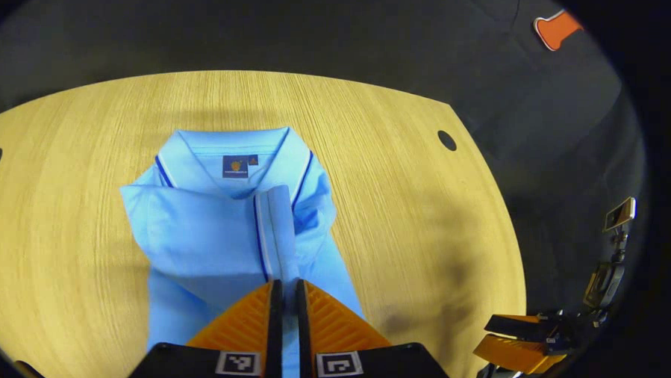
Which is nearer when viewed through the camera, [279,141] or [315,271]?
[315,271]

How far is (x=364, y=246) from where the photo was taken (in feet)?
0.888

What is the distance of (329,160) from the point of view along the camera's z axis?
0.314 m

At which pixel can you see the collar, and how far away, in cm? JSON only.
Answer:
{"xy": [234, 156], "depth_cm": 25.8}

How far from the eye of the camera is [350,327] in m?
0.096

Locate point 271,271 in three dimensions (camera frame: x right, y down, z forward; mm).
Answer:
(-46, 71, 164)

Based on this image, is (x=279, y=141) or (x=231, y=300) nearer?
(x=231, y=300)

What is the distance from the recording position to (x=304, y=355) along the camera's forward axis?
72 mm

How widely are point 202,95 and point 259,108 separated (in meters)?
0.091

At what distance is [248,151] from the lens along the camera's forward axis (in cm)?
26.8

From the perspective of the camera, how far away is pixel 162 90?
26.6cm

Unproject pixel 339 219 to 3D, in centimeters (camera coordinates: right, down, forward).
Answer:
(0.5, 4.0, 27.6)

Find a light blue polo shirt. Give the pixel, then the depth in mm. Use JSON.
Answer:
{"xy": [231, 234], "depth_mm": 200}

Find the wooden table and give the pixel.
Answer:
[59,219]

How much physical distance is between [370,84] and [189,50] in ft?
1.151

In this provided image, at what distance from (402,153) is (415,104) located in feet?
0.656

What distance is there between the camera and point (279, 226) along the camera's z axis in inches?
6.94

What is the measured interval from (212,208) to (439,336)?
346mm

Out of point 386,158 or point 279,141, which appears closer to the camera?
point 279,141

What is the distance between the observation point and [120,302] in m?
0.132
